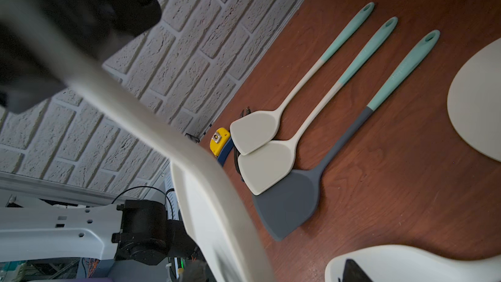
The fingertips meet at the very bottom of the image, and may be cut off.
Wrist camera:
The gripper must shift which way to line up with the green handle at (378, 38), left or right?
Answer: right
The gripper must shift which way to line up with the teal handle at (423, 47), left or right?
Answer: right
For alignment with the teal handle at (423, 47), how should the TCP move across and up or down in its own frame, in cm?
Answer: right by 18.2 centimetres and up by 8.6 centimetres
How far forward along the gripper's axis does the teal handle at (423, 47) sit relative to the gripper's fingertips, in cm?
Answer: 22.0 centimetres
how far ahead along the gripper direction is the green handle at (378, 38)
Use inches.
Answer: 10.8 inches
